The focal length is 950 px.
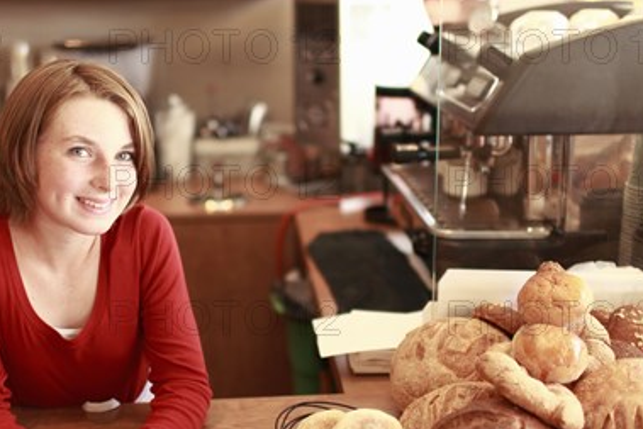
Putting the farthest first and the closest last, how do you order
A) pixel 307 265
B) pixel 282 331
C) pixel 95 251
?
pixel 282 331 > pixel 307 265 > pixel 95 251

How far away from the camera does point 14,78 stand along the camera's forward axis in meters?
3.00

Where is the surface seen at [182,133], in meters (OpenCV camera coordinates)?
(-0.45, -0.26, 3.03)

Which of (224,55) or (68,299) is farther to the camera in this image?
(224,55)

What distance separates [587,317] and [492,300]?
0.86 ft

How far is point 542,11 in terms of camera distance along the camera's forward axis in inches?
69.9

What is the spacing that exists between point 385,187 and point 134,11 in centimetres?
109

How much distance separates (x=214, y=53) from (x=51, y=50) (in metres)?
0.55

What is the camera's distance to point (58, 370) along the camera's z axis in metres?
1.41

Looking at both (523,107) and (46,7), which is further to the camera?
(46,7)

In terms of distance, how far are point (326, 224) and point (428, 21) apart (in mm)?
618

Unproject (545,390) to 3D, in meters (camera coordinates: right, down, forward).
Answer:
(0.23, 0.18, 0.98)

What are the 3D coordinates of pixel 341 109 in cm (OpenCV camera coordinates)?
(6, -31, 280)

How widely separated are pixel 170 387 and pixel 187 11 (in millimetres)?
2046

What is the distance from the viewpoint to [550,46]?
1548mm

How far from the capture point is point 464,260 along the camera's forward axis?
5.51 feet

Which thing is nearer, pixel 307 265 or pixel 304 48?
pixel 307 265

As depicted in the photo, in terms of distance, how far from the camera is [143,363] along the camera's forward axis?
1.56 meters

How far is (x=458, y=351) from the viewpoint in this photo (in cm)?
122

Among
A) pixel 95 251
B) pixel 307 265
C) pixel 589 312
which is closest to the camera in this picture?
pixel 589 312

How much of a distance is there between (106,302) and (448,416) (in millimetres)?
625

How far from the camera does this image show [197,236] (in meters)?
2.77

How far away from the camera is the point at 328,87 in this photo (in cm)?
283
